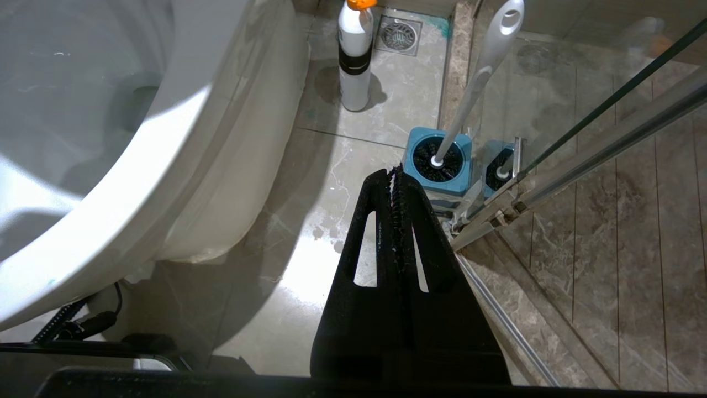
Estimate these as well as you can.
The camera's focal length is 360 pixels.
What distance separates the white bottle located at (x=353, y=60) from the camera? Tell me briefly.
About 648 mm.

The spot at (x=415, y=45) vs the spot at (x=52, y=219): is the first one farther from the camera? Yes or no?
yes

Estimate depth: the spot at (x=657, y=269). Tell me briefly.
Roughly 664 mm.

